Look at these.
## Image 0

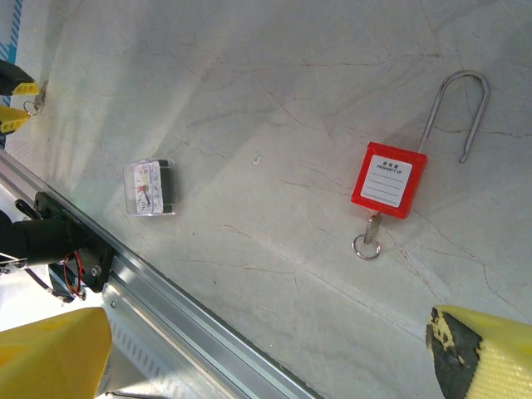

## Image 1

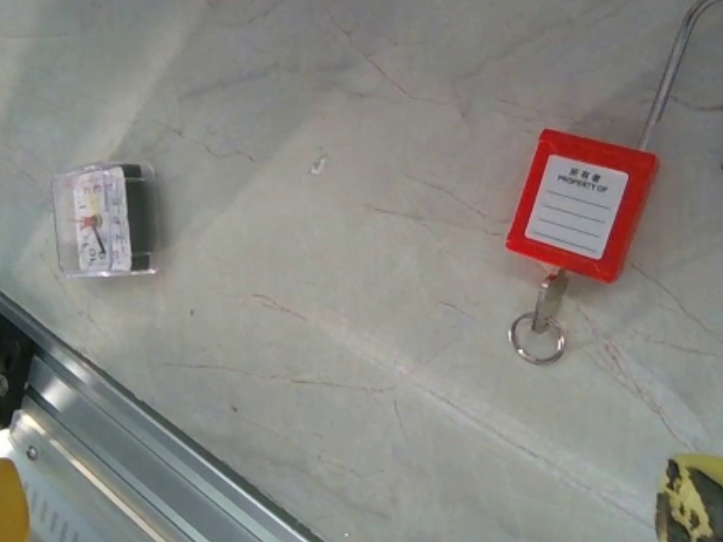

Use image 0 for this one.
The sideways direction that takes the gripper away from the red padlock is left.
